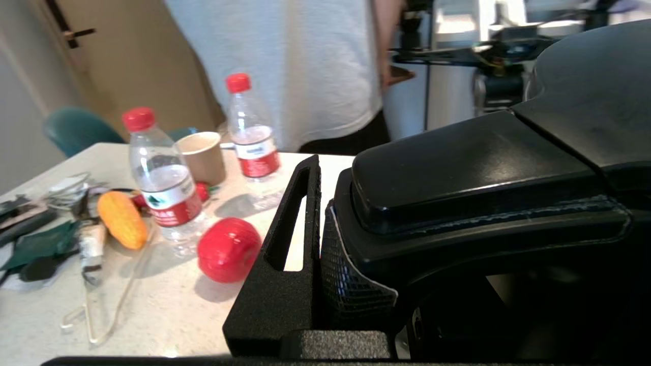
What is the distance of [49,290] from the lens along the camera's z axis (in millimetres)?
443

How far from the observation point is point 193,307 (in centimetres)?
39.5

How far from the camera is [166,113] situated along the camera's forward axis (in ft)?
8.547

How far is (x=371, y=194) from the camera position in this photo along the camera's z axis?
0.071m

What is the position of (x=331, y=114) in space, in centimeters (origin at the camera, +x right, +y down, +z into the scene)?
(1.4, -16.4, 73.5)

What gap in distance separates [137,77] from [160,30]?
473 millimetres

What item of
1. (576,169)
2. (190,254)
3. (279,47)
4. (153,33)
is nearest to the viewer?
(576,169)

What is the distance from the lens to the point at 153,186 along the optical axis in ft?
1.303

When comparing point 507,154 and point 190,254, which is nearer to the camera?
point 507,154

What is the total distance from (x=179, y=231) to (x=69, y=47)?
2009 millimetres

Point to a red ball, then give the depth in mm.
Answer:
(229,249), 386 mm

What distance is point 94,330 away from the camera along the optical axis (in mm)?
382

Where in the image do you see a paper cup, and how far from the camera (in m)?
[203,157], 0.550 m

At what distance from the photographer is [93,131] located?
3.874 ft

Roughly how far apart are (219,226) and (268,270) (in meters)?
0.337

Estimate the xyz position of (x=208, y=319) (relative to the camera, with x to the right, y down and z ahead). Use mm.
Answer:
(-135, 152, 380)

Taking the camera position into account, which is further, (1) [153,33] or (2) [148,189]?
(1) [153,33]

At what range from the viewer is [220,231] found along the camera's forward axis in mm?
397

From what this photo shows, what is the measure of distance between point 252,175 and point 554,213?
475mm
